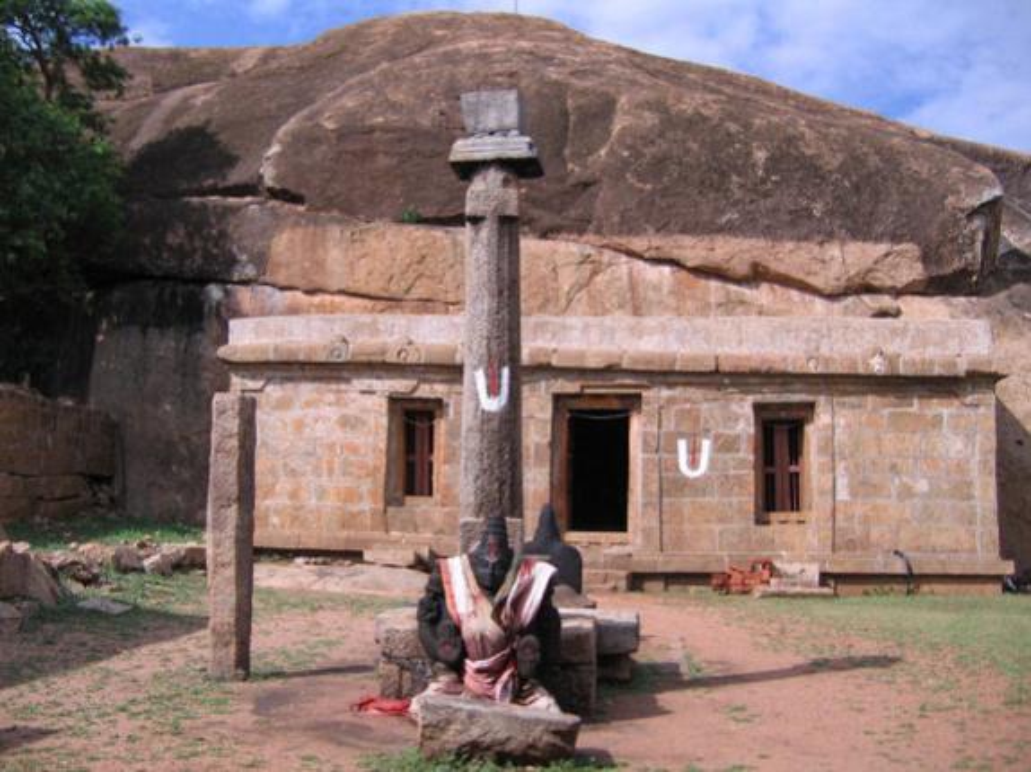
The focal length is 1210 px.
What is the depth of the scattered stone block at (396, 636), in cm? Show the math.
Opposite edges: (398, 607), (398, 659)
Real size ≈ 31.0 cm
Size in the image = 659 − 607 = 52 px
Distance from the camera = focal length × real size ÷ size in the image = 1210 × 31.0 ÷ 52 = 721.3 cm
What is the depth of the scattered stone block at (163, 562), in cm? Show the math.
Opposite edges: (143, 563), (176, 563)
Real size ≈ 33.8 cm
Size in the image = 176 − 143 = 33 px
Distance from the camera = focal length × real size ÷ size in the image = 1210 × 33.8 ÷ 33 = 1239.3 cm
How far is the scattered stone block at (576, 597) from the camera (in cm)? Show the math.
Opposite edges: (552, 598), (595, 601)
Real size ≈ 36.5 cm
Size in the image = √((595 − 552)² + (601 − 598)²) = 43 px
Distance from the camera = focal length × real size ÷ size in the image = 1210 × 36.5 ÷ 43 = 1027.1 cm
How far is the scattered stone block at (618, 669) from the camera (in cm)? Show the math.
Opposite edges: (597, 667), (634, 667)
Real size ≈ 24.4 cm
Size in the image = 634 − 597 = 37 px
Distance from the camera = focal length × real size ÷ size in the image = 1210 × 24.4 ÷ 37 = 797.9 cm
